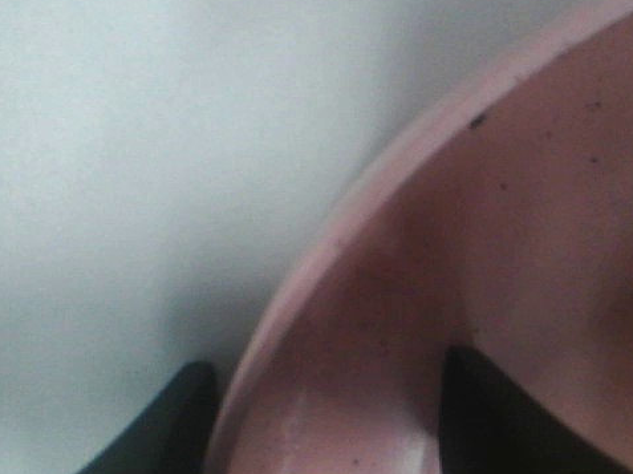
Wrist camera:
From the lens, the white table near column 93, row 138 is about 0.091 m away.
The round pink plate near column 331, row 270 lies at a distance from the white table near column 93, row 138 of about 0.038 m.
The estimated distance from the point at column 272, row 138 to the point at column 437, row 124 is 0.023 m.
